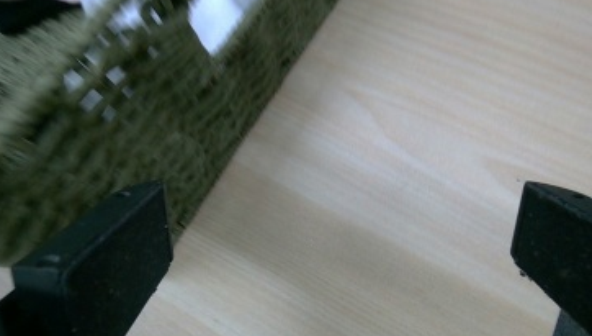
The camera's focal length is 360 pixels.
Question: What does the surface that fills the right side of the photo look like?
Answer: It is a pale surface with a wood grain.

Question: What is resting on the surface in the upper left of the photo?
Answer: A green woven basket-like object

Question: Which of these is closer to the viewer: pixel x=103, y=76 or pixel x=247, y=61? Format: JSON
Answer: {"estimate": "pixel x=103, y=76"}

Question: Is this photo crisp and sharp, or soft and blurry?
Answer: It is rather soft and blurry, especially towards the left edge.

Question: Is pixel x=128, y=20 farther from the camera than pixel x=358, y=289, or is it the other way around? Format: JSON
Answer: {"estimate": "pixel x=358, y=289"}

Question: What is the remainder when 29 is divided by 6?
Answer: 5

Question: Identify the one closer to the camera: the basket wall at x=87, y=128 or pixel x=285, y=179. Format: JSON
Answer: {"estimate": "basket wall at x=87, y=128"}

Question: distance from camera to pixel x=440, y=220? Report lengths in cm. Roughly is fine. Format: JSON
Answer: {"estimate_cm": 18}

